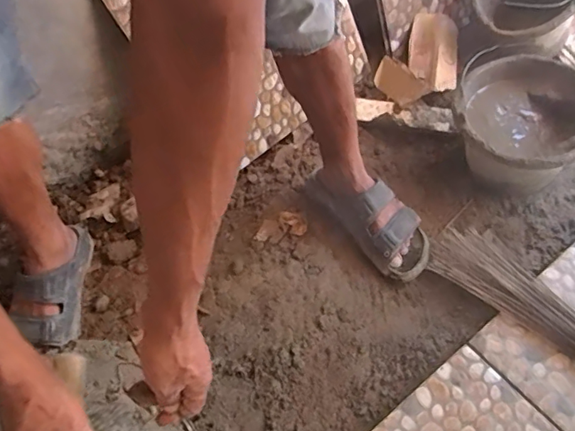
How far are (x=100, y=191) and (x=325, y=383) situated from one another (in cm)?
55.0

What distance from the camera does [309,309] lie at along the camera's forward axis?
80.6 cm

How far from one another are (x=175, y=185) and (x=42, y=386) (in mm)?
229

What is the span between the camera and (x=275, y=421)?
0.71m

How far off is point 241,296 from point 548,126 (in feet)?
1.95

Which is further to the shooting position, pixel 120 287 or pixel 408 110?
pixel 408 110

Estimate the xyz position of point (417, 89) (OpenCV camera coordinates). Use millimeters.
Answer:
(260, -248, 996)

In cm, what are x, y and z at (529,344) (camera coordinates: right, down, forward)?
(36.0, 19.2, 71.2)

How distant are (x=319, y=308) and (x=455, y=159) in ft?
1.33

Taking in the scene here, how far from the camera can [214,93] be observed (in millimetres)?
287

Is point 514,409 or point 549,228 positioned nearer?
point 514,409

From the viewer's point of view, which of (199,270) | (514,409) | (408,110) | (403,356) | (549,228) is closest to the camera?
(199,270)

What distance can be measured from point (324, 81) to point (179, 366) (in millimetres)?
439

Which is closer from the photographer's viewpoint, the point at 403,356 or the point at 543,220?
the point at 403,356

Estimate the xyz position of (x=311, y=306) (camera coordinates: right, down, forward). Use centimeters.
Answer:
(4.1, 15.0, 80.9)

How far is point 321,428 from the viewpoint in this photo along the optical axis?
70.6 cm

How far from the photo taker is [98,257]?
0.93 metres

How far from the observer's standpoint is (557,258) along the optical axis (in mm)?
801

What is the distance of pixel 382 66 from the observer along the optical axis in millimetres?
1061

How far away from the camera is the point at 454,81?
3.338ft

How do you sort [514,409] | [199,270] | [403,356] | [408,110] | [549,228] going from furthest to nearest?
[408,110], [549,228], [403,356], [514,409], [199,270]

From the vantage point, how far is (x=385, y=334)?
0.78 metres

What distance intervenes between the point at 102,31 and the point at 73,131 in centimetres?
18.3
